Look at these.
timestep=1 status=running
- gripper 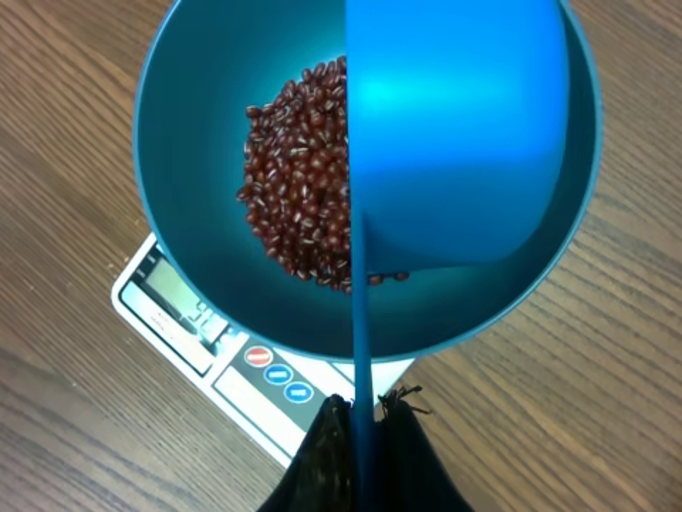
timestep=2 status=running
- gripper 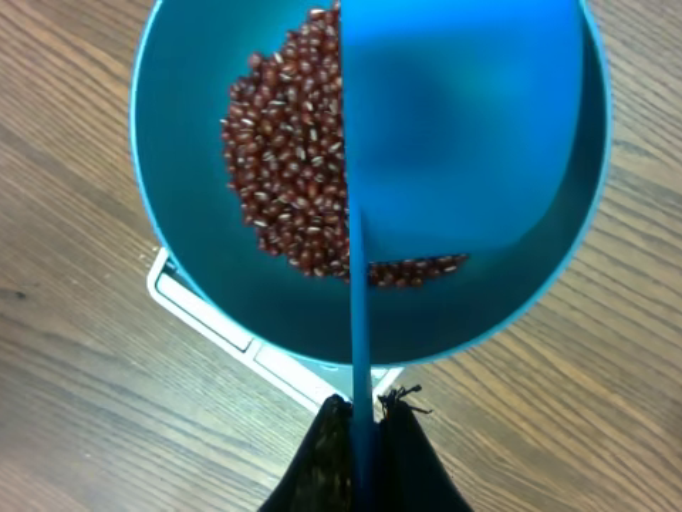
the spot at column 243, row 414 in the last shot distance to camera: 12.0 in
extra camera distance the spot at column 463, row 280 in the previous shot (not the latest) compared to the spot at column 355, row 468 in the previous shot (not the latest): 5.1 in
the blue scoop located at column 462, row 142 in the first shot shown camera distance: 3.5 in
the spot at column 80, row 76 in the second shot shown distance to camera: 11.2 in
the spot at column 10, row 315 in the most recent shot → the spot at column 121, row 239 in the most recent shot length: 4.0 in
